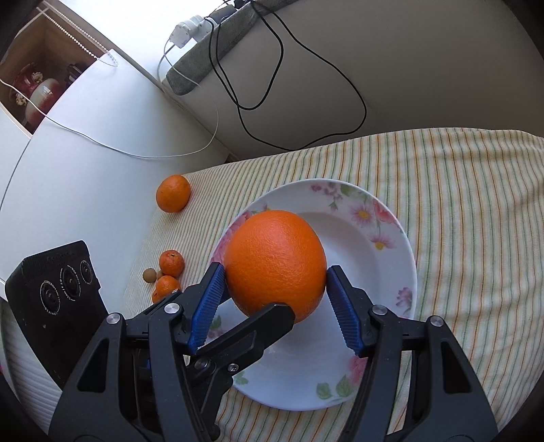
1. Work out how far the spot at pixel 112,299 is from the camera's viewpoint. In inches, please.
Approx. 13.7 inches.
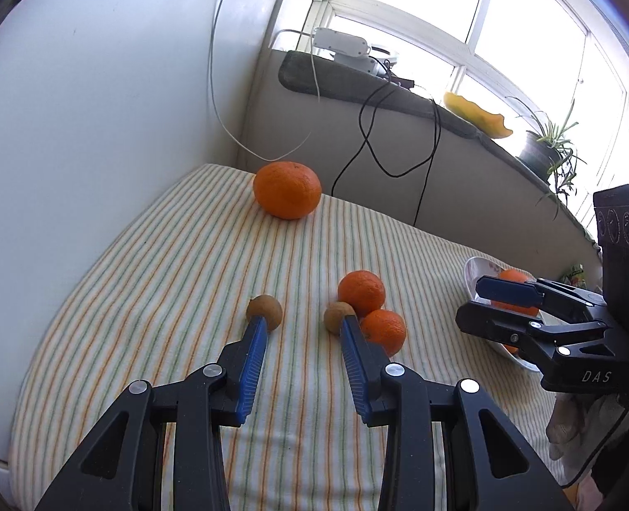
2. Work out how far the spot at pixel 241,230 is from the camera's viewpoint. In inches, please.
Approx. 9.3 inches.
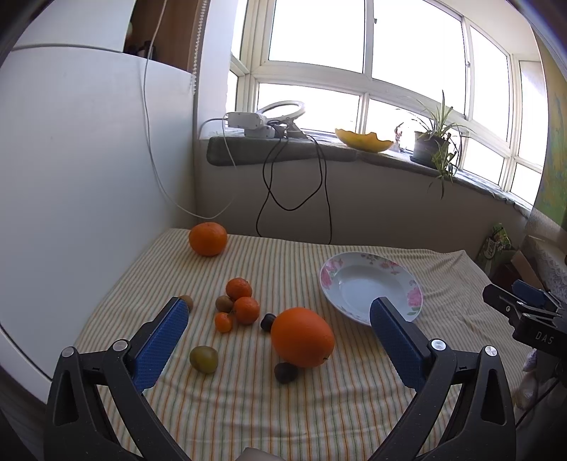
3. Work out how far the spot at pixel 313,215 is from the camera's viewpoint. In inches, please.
Approx. 24.9 inches.
